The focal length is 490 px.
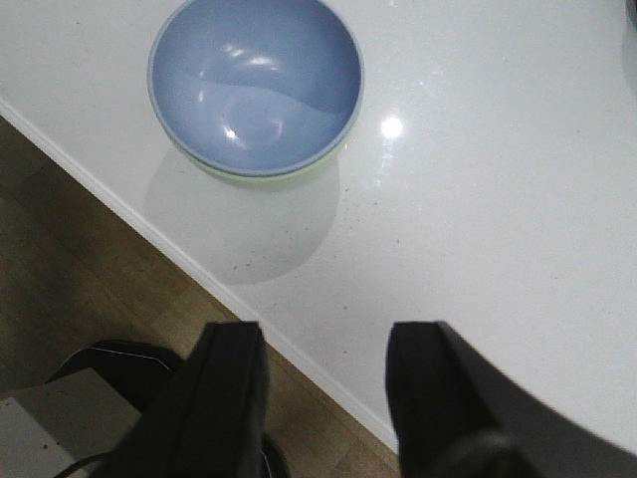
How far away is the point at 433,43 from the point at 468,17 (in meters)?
0.043

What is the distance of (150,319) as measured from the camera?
3.610 ft

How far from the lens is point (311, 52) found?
353 millimetres

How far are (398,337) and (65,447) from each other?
0.676 meters

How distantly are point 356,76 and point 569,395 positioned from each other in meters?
0.248

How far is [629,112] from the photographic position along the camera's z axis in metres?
0.392

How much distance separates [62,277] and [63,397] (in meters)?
0.464

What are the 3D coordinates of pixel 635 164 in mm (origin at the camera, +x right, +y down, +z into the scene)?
(243, -48, 375)

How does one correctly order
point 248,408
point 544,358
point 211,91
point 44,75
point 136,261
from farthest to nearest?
point 136,261
point 44,75
point 211,91
point 544,358
point 248,408

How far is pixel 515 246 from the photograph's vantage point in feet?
1.154

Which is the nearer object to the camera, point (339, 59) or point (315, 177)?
point (339, 59)

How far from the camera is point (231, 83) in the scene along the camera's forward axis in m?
0.362

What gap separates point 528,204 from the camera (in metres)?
0.363

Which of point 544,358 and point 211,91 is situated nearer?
point 544,358

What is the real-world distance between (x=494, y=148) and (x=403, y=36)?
12.4cm

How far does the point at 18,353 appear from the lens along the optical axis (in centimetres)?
107.2

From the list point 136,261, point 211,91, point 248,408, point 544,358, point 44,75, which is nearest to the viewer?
point 248,408

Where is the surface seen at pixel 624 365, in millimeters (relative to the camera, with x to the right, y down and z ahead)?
(203, 91, 324)

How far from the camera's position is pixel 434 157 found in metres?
0.376

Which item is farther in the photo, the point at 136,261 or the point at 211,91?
the point at 136,261

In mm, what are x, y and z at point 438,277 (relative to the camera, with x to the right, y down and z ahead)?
(86, 35, 343)

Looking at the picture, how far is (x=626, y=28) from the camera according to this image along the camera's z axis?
0.422 m

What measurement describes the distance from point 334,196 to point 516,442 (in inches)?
11.74
